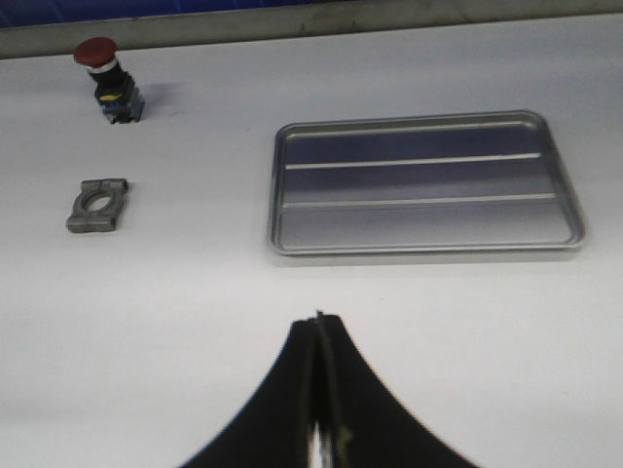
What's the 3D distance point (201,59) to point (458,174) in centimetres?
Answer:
31.1 cm
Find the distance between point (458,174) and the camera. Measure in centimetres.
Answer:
39.0 cm
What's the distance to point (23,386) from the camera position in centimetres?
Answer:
32.3 cm
